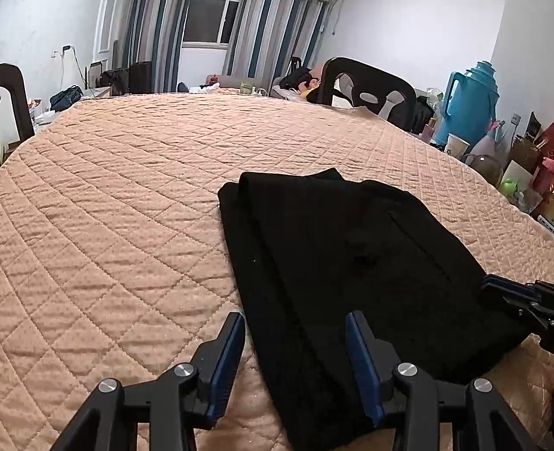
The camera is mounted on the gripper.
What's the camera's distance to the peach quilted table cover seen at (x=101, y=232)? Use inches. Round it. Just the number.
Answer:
7
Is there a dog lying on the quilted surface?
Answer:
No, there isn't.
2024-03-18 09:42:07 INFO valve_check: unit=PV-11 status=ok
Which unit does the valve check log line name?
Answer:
PV-11
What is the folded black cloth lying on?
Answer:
It is lying on a peach-coloured quilted cover with a diamond stitch pattern.
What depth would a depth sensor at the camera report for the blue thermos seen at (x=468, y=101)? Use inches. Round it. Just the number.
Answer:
24
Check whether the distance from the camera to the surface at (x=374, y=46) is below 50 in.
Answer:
no
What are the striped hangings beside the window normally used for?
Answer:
Curtains are used to block light and give privacy at a window.
